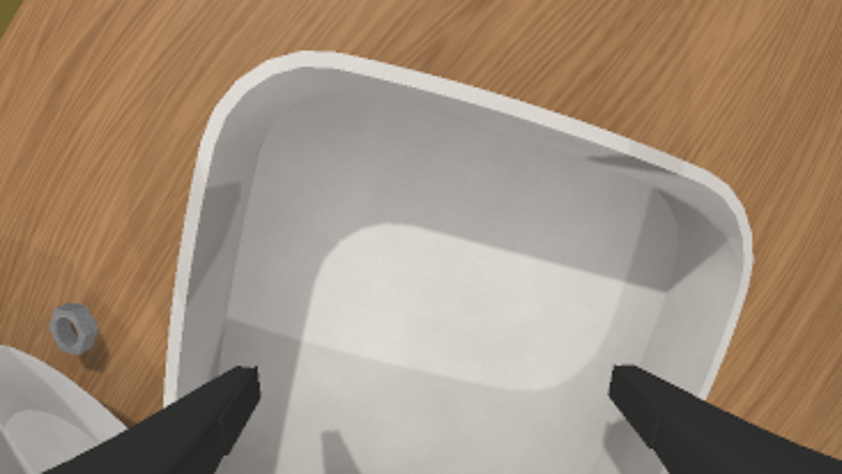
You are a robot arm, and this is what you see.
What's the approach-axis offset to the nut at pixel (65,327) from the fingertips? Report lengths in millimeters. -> 33 mm ahead.
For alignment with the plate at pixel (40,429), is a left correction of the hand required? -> yes
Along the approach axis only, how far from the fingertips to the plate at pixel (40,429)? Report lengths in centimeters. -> Around 3.1 cm forward.
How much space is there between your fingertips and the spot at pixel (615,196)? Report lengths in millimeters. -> It measures 92 mm.
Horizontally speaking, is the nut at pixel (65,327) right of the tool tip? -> no
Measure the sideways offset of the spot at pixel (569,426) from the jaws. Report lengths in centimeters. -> Something like 5.7 cm right.
